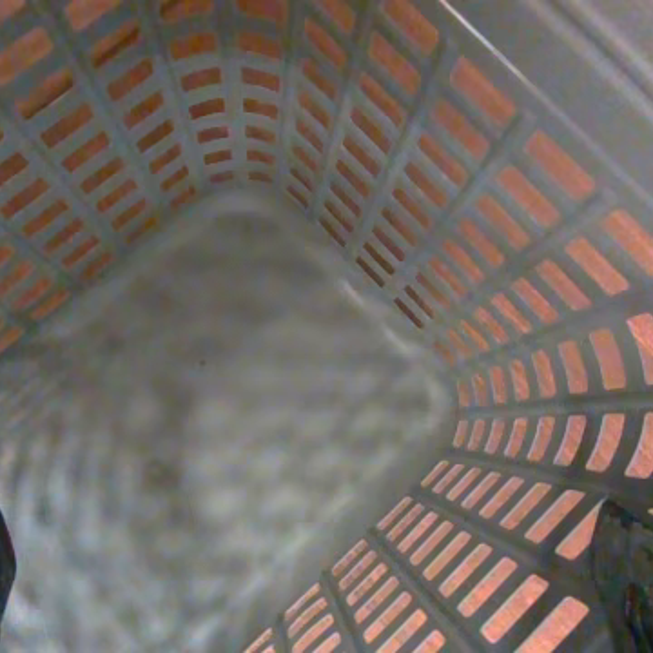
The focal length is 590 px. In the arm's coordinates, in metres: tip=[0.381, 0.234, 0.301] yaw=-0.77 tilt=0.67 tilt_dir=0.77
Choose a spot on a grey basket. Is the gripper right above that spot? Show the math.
Grey basket: at (597, 271)
Going straight down, the gripper lands at: (289, 476)
Gap right in the image ≈ 0.106 m
Gap up in the image ≈ 0.078 m
Image right, in the arm's axes = (cos(yaw), sin(yaw)) = (cos(-0.77), sin(-0.77)) = (0.718, -0.696)
Image up, in the arm's axes = (-sin(yaw), cos(yaw)) = (0.696, 0.718)
Move = gap right · image right + gap up · image up = 0.106 · (0.718, -0.696) + 0.078 · (0.696, 0.718) = (0.130, -0.018) m
New position = tip + move = (0.381, 0.234) + (0.130, -0.018) = (0.511, 0.216) m
Length of the move = √(0.130² + (-0.018)²) = 0.131 m
Lined up (within 0.02 m)? 0.131 ≥ 0.02, so no
